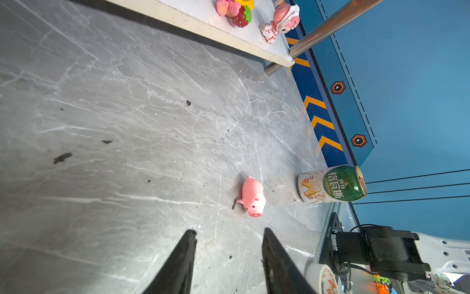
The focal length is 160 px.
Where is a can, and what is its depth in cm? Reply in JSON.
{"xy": [336, 184], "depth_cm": 31.3}
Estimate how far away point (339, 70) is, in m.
0.595
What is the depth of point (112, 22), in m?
0.171
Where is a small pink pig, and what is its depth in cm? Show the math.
Location: (253, 200)
Edges: (242, 193), (266, 202)
Apparent size = √((266 - 242)² + (202 - 193)²) = 26 px
True size ≈ 3.4 cm
Depth = focal length · true size / apparent size = 160 · 3.4 / 26 = 20.9 cm
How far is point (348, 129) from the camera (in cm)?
61.1
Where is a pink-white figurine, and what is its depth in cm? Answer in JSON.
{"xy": [286, 19], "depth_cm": 26.0}
